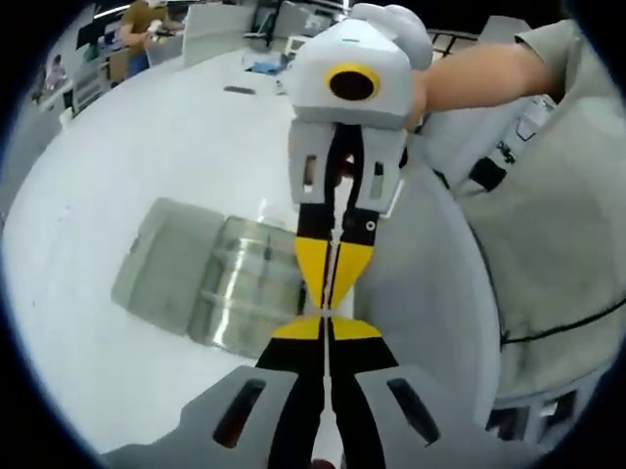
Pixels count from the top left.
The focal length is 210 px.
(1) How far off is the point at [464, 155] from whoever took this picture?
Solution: Roughly 179.6 centimetres
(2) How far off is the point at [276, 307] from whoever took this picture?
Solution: Roughly 24.9 centimetres
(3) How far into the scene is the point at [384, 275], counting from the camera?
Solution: Roughly 31.5 centimetres
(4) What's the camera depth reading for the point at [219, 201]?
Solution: Roughly 30.7 centimetres
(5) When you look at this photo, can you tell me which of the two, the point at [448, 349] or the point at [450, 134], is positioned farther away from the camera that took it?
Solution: The point at [450, 134]
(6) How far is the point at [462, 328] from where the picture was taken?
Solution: Roughly 19.2 centimetres
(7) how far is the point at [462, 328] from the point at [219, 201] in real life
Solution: Roughly 39.7 centimetres
